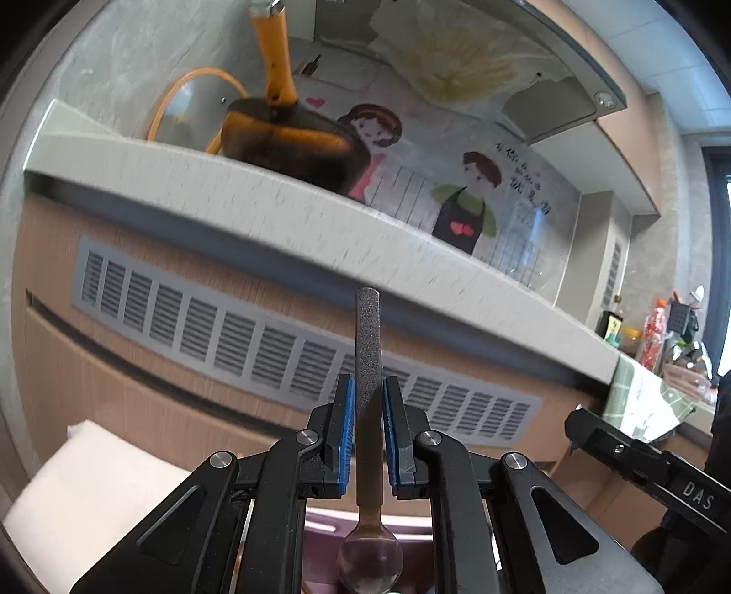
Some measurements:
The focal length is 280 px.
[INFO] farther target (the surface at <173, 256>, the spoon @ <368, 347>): The surface at <173, 256>.
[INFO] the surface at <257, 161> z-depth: 380 millimetres.
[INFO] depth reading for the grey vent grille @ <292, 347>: 238 millimetres.
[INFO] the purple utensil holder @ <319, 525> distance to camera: 159 millimetres.
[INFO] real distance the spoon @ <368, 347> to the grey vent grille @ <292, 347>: 124 millimetres.
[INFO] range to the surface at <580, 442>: 111 millimetres.
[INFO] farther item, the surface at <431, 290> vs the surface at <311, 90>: The surface at <311, 90>.
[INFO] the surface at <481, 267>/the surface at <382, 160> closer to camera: The surface at <481, 267>.
